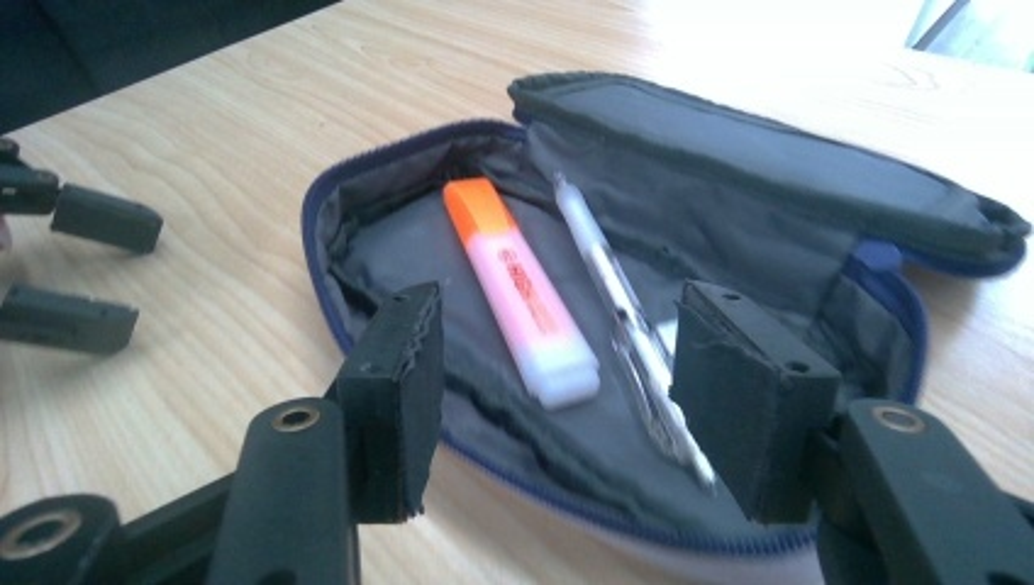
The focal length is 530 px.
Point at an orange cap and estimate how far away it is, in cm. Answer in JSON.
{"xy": [476, 205], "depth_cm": 23.5}
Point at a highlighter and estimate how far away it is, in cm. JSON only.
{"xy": [554, 359], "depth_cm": 17.6}
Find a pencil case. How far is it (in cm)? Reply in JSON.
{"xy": [747, 205], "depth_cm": 20.0}
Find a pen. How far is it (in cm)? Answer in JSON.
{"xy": [637, 340], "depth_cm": 18.2}
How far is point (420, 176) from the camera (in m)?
0.253
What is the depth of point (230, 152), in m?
0.322
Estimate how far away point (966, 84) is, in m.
0.310
